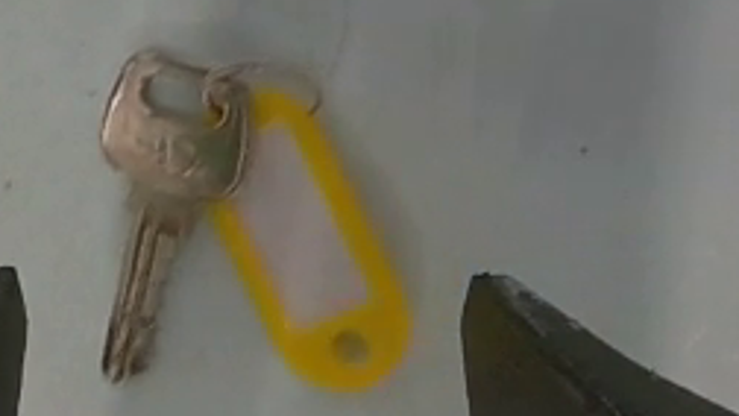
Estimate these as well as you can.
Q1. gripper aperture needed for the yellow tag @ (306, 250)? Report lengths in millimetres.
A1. 23 millimetres

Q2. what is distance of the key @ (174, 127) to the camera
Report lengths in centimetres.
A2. 19.0 centimetres

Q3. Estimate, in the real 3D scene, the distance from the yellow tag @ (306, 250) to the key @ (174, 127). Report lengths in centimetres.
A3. 3.0 centimetres

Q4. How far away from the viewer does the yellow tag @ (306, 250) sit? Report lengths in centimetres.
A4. 18.7 centimetres

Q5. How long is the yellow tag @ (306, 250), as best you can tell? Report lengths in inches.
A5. 1.7 inches

